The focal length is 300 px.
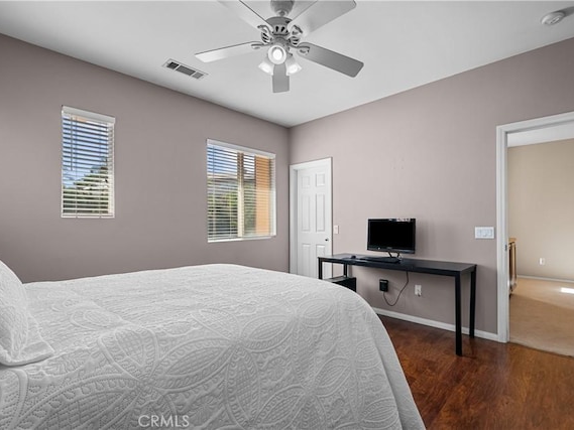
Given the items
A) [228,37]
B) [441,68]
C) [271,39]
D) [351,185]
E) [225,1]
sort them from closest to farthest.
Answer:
[225,1] < [271,39] < [228,37] < [441,68] < [351,185]

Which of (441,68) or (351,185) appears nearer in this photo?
(441,68)

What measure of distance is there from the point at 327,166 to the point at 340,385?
3.62m

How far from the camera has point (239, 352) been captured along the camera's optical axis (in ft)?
3.28

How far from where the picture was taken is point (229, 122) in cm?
424

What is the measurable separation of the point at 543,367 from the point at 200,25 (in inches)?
153

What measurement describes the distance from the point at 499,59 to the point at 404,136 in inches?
45.1

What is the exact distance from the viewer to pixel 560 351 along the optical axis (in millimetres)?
2561

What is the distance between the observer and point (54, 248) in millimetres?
2838

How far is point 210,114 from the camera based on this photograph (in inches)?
158

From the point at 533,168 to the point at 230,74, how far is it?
6.22 metres

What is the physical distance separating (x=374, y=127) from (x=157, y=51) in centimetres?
259

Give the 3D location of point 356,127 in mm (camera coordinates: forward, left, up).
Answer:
(4107, -961, 1202)

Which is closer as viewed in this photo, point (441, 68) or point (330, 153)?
point (441, 68)

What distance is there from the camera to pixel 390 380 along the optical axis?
4.54 ft

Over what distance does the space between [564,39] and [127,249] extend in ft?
14.9

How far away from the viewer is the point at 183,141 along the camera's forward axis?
3.74 meters

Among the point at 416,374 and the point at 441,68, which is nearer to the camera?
the point at 416,374

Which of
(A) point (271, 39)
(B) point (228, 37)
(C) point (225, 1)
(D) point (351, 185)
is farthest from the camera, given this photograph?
(D) point (351, 185)

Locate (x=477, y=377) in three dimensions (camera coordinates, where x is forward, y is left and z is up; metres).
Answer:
(2.21, -1.44, -1.22)

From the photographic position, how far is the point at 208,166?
402cm

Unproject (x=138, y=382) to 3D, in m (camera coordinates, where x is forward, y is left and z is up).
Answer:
(0.82, 0.39, -0.44)

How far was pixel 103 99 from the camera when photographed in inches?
123
